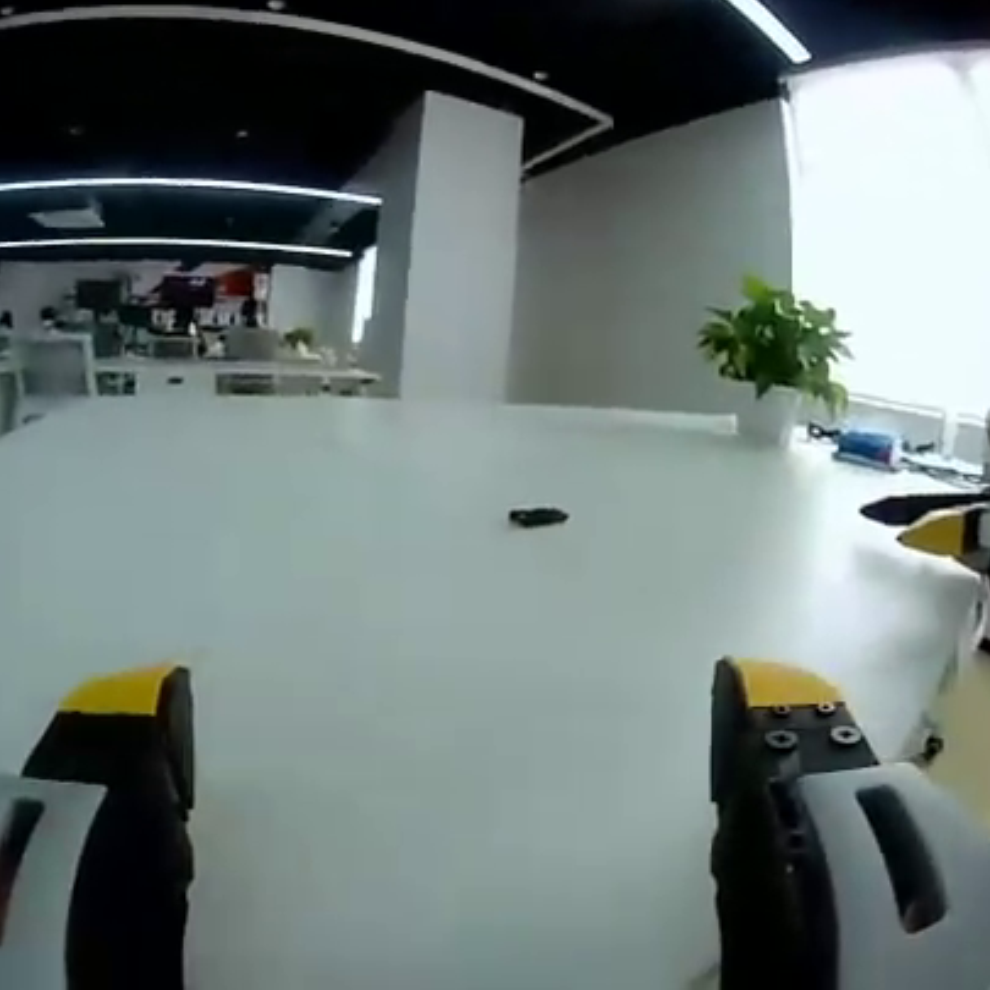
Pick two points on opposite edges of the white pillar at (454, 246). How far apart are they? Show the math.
Real size ≈ 93.0 cm
Endpoints: (377, 243), (516, 249)
Size in the image = √((516 − 377)² + (249 − 243)²) = 139 px
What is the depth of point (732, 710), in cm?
7.9
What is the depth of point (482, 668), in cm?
18.1
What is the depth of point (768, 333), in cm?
92.5
